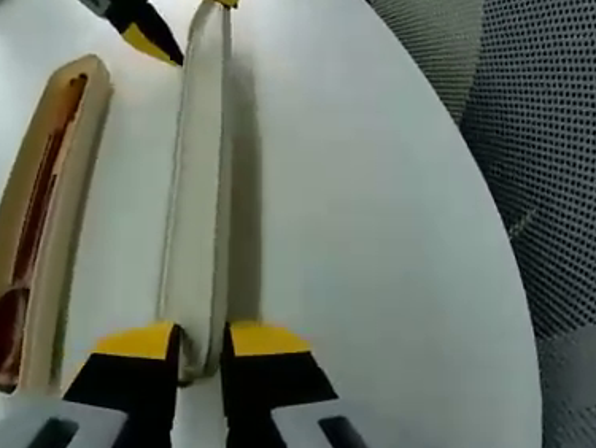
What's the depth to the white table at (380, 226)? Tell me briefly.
About 15.1 centimeters.
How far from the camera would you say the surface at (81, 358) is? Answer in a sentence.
That's 13.2 centimeters.
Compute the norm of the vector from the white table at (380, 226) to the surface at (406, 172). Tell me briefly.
Just about 3.2 centimeters.
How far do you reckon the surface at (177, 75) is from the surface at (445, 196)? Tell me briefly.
roughly 18.6 centimeters
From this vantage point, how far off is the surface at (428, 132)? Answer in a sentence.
Its depth is about 16.8 centimeters.
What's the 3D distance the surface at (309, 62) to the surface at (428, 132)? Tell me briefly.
approx 8.8 centimeters
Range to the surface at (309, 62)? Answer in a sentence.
The depth is 19.6 centimeters.
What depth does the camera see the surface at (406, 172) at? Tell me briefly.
Close to 16.0 centimeters.
